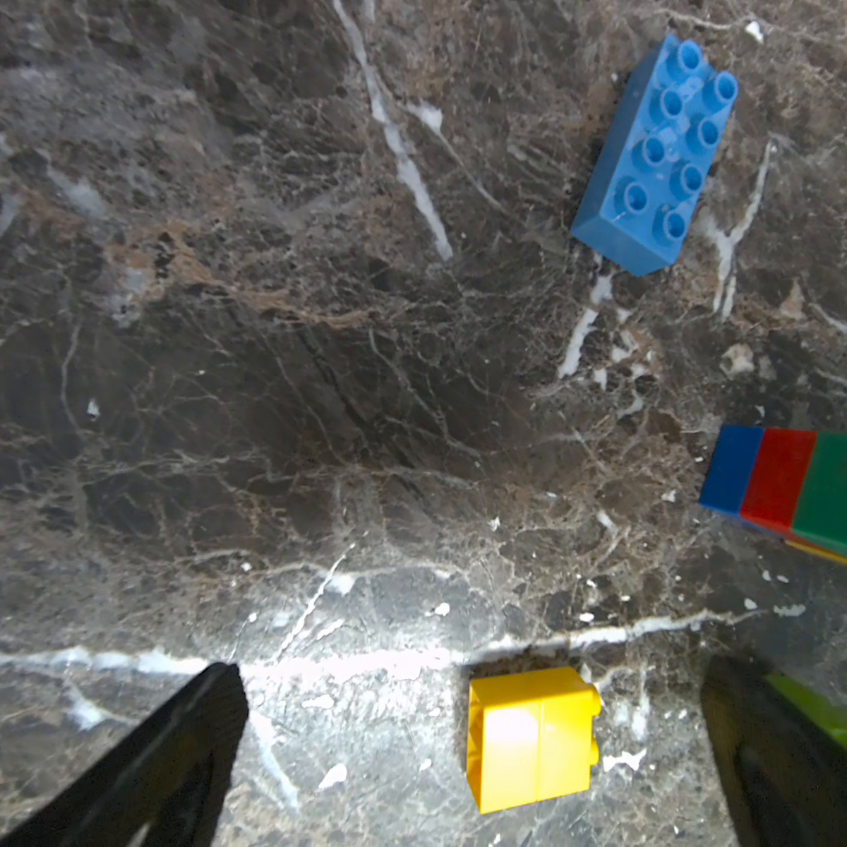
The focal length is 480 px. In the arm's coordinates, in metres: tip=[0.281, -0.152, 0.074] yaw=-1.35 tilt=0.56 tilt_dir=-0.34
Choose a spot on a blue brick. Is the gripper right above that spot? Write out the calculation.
Blue brick: pixel (653, 154)
Where the gripper would land: (406, 579)
Gap right in the image ≈ 0.076 m
Gap up in the image ≈ 0.128 m
Image right, in the arm's axes = (cos(yaw), sin(yaw)) = (cos(-1.35), sin(-1.35)) = (0.219, -0.976)
Image up, in the arm's axes = (-sin(yaw), cos(yaw)) = (0.976, 0.219)
Move = gap right * image right + gap up * image up = 0.076 * (0.219, -0.976) + 0.128 * (0.976, 0.219) = (0.142, -0.046) m
Target = tip + move = (0.281, -0.152) + (0.142, -0.046) = (0.423, -0.198) m
Length of the move = sqrt(0.142^2 + (-0.046)^2) = 0.149 m
Lined up (within 0.02 m)? 0.149 >= 0.02, so no
